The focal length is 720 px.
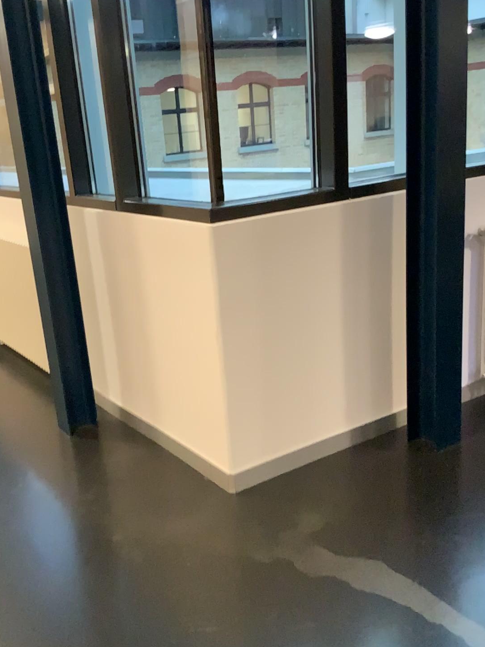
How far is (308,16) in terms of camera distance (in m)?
2.69

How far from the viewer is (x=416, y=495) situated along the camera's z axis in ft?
8.89

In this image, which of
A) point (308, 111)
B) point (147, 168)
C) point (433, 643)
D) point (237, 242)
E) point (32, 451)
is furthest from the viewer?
point (147, 168)

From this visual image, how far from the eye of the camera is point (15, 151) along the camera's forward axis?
3.11 meters

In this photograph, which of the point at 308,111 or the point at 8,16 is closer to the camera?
the point at 308,111

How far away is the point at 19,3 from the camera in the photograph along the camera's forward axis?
3.02 meters

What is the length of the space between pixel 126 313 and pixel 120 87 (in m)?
0.98

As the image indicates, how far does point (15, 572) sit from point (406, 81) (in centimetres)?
225

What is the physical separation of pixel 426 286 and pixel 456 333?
0.28m

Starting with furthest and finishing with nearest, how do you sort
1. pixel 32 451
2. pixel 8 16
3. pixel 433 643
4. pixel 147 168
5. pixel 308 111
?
pixel 147 168
pixel 32 451
pixel 8 16
pixel 308 111
pixel 433 643

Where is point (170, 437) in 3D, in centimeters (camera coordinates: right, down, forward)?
(-32, 51, 318)

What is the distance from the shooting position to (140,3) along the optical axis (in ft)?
11.0

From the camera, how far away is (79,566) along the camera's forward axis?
2401mm

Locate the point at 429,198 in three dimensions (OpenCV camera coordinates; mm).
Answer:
(724, -482, 2812)

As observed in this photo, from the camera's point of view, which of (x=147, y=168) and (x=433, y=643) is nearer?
(x=433, y=643)

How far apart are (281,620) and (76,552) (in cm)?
81

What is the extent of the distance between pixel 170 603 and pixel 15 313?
96.5 inches

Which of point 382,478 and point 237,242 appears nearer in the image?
point 237,242

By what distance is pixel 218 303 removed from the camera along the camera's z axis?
8.50ft

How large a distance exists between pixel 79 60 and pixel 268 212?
54.0 inches

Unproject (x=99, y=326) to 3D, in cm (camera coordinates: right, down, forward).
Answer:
(-70, 2, 347)

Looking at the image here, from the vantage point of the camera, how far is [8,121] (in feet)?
10.1

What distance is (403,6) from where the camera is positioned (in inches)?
106
